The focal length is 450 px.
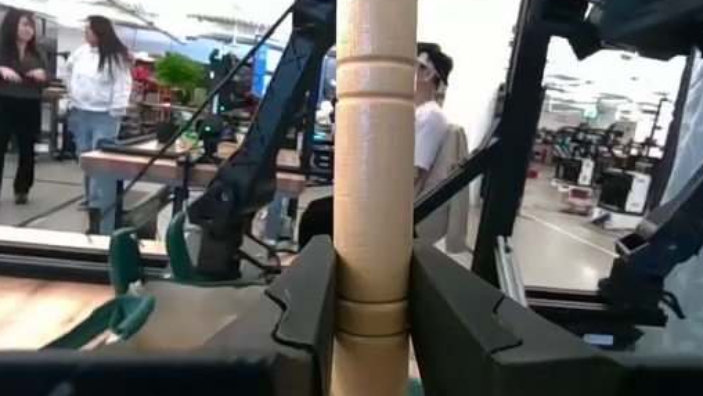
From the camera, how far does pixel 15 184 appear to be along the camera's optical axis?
11.494ft

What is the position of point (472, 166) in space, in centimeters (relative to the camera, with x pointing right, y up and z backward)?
(15.7, 4.1, -59.2)

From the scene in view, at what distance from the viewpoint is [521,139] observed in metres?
0.583

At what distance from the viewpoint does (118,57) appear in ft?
10.813

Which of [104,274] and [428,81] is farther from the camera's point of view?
[428,81]

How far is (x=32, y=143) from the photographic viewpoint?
3.458 metres

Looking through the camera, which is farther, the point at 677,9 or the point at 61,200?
the point at 61,200

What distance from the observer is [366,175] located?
0.089 metres

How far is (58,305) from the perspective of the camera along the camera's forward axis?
480 millimetres

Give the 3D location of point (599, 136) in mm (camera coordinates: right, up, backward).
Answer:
(2741, 684, -5061)

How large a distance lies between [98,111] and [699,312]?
378.9cm

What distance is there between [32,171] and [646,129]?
599.2cm

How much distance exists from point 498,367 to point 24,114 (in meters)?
4.303

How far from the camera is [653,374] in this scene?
3.7 centimetres

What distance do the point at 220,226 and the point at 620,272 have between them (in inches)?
22.57

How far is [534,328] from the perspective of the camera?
0.066 metres

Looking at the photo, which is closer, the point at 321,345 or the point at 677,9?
the point at 321,345

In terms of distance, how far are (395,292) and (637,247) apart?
688mm

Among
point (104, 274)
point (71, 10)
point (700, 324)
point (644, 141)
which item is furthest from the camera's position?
point (644, 141)

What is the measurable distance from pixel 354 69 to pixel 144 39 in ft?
16.197

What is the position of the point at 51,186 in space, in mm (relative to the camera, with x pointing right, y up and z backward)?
(-2799, 109, -4008)

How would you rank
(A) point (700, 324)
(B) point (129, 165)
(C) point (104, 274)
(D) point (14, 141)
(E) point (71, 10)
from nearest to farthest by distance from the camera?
(C) point (104, 274) < (B) point (129, 165) < (A) point (700, 324) < (D) point (14, 141) < (E) point (71, 10)

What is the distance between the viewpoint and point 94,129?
10.863 feet
